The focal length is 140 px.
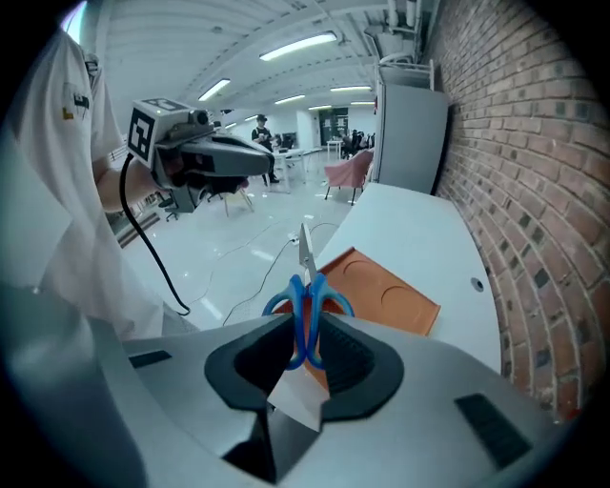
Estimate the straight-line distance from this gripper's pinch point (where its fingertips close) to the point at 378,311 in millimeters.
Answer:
208

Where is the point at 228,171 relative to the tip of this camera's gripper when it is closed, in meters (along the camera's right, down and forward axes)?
(-0.083, -0.135, 0.036)

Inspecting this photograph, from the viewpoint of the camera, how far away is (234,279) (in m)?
1.219

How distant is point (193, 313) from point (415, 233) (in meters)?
1.593

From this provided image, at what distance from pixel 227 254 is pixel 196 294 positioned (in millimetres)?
525

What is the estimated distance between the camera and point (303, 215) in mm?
2054

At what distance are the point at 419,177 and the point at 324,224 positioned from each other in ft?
3.991

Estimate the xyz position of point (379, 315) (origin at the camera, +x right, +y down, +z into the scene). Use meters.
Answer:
(0.134, 0.135, 0.231)

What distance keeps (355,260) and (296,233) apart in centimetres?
141.2

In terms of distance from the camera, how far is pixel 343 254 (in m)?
0.340

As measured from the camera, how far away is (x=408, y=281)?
0.354 metres

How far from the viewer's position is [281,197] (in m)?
2.594

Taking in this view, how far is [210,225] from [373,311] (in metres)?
2.437

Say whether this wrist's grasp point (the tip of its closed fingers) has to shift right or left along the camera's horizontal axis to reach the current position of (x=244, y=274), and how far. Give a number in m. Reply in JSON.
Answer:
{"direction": "left", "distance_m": 0.574}

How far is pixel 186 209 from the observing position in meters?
0.183

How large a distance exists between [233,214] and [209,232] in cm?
49.5

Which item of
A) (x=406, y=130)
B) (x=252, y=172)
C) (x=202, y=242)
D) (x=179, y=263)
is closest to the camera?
(x=252, y=172)

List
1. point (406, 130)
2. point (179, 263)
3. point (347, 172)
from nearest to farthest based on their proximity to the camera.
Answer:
point (406, 130), point (179, 263), point (347, 172)

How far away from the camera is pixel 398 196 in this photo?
0.780m

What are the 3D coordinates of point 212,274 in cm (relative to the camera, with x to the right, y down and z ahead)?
(-94.3, 31.4, 127.1)

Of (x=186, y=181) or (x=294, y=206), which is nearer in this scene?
(x=186, y=181)

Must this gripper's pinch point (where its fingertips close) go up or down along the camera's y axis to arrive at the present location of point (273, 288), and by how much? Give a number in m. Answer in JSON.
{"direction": "down", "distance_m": 0.327}

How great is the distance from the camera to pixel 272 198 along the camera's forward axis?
2.585 m

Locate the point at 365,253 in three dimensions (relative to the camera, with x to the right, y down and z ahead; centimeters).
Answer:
(19.4, 3.5, 45.5)

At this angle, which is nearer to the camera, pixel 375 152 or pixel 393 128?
pixel 393 128

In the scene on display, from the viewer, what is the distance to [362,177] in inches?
83.88
